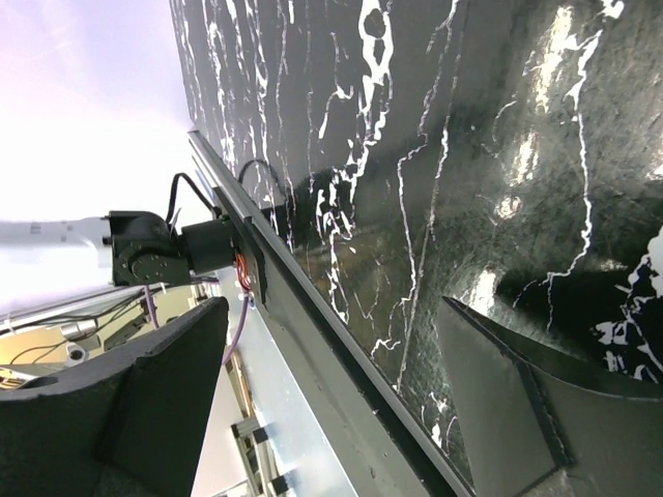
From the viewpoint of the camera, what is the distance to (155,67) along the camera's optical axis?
637 mm

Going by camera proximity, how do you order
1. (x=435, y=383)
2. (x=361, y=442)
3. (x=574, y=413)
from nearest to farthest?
1. (x=574, y=413)
2. (x=435, y=383)
3. (x=361, y=442)

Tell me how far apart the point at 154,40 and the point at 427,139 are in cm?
62.4

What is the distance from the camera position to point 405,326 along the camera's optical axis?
0.21 meters

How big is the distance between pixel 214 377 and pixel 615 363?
12.0cm

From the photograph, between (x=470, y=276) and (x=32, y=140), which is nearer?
(x=470, y=276)

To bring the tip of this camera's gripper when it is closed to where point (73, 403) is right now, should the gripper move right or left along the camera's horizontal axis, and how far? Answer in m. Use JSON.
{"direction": "left", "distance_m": 0.039}

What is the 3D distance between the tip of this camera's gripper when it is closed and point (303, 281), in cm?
19.7

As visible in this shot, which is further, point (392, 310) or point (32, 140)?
point (32, 140)

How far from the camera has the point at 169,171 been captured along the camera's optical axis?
2.434 feet

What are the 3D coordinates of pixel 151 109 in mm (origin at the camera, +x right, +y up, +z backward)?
(-306, 239, -669)

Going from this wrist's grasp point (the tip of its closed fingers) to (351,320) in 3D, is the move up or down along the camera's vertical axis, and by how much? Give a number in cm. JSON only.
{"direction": "down", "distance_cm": 2.5}

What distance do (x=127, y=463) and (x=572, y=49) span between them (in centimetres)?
13.6

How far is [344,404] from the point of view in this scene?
12.41 inches

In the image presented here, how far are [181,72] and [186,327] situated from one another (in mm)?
667

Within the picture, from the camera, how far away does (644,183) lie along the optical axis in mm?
92

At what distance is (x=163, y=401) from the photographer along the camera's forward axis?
9.4cm

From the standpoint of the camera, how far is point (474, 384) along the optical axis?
0.362ft

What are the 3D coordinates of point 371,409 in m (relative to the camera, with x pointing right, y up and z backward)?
(0.024, -0.105, -0.272)

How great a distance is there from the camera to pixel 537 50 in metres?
0.11

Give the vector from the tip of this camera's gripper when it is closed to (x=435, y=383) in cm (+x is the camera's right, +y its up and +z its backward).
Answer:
(5.0, -4.3, -4.5)

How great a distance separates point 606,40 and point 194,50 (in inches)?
20.14

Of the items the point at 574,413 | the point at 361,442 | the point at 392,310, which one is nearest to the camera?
the point at 574,413

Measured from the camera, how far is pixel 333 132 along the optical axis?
0.22 m

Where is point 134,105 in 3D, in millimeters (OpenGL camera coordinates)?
(-328, 240, -654)

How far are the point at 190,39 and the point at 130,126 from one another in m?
0.23

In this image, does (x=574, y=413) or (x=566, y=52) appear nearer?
(x=574, y=413)
